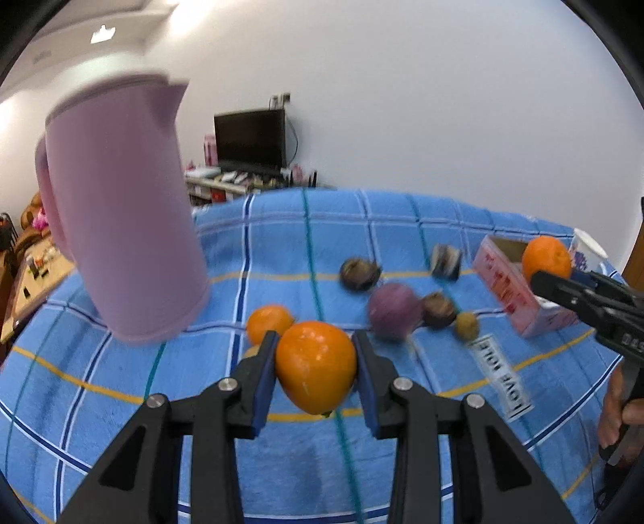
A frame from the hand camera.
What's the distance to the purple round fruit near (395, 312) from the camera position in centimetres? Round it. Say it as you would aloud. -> Nineteen centimetres
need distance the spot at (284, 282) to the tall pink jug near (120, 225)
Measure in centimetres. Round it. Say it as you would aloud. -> Eighteen centimetres
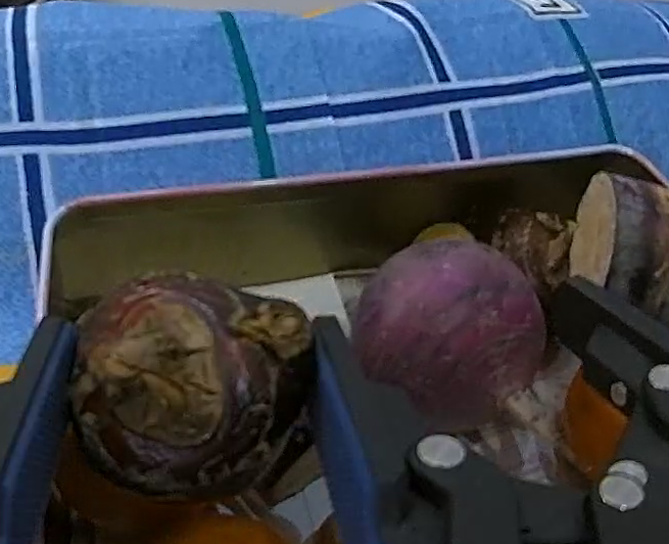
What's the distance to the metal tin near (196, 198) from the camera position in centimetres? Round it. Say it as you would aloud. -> Seventeen centimetres
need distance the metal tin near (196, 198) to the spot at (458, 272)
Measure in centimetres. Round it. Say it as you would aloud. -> Seven centimetres
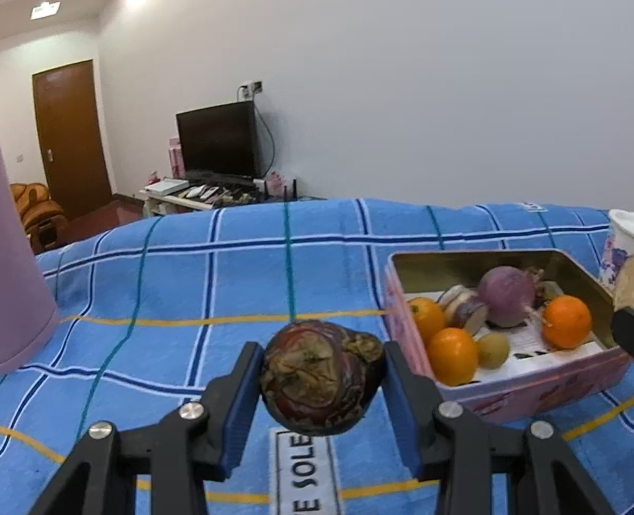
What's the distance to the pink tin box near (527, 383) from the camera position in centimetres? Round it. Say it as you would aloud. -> Fourteen centimetres
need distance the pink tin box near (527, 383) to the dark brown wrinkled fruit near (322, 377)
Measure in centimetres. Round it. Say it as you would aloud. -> Thirteen centimetres
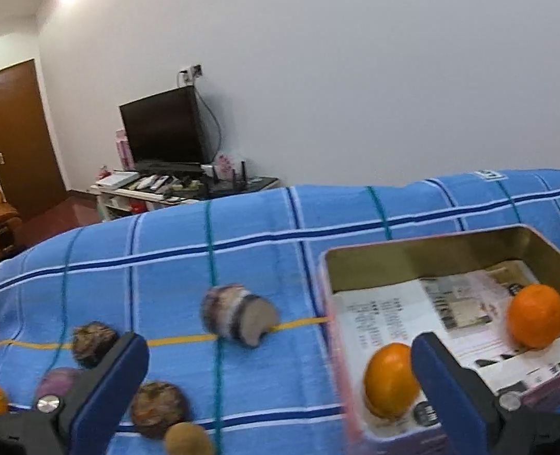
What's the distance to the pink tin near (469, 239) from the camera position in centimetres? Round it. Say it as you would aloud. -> Twenty-three centimetres
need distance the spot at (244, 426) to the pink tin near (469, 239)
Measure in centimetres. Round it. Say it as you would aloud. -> Twenty-two centimetres
